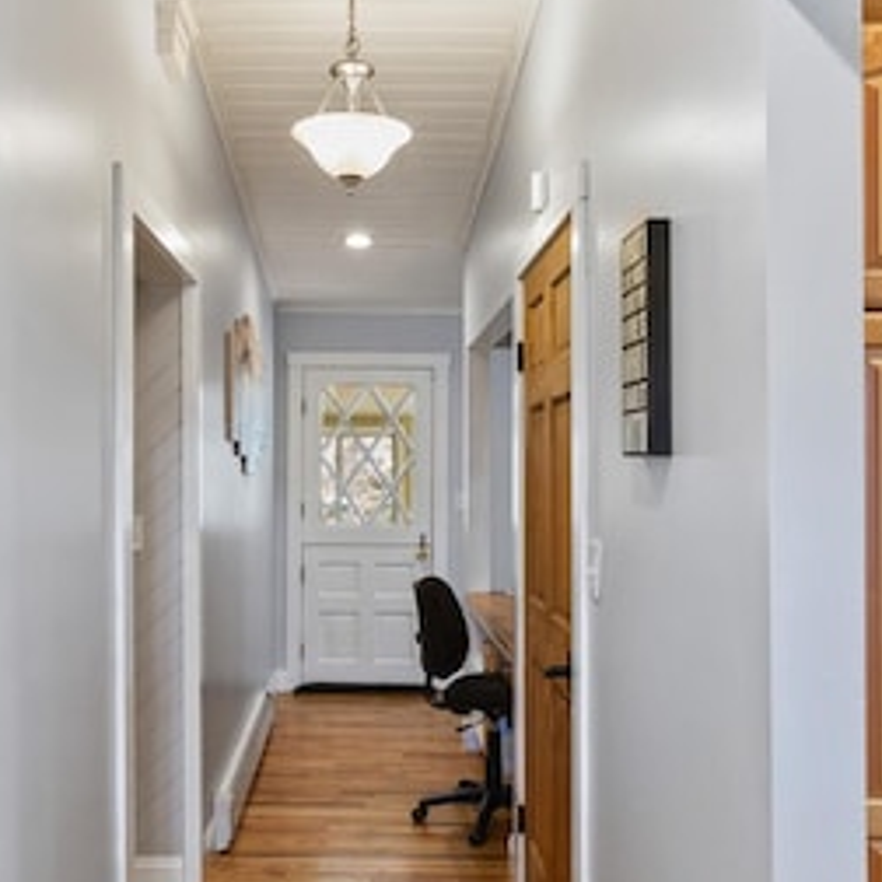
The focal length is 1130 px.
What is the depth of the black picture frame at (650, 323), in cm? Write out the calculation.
Endpoints: (647, 219), (645, 457)
True size ≈ 39.0 cm
Size in the image = √((647 − 645)² + (457 − 219)²) = 238 px
Distance from the camera = focal length × true size ÷ size in the image = 1130 × 39.0 ÷ 238 = 185.2 cm
